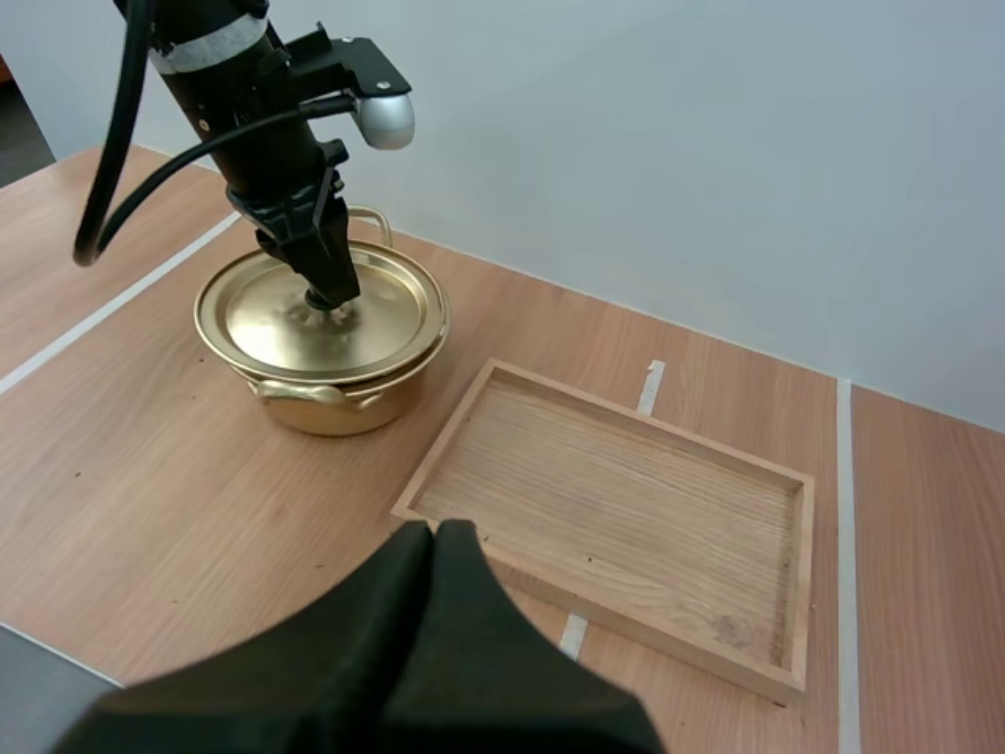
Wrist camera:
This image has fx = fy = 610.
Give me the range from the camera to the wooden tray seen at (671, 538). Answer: About 40.9 centimetres
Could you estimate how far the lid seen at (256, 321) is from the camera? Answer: About 41.6 centimetres
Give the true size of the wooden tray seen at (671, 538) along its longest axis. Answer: About 25.8 centimetres
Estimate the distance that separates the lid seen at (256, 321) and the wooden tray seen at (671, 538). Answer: About 31.8 centimetres
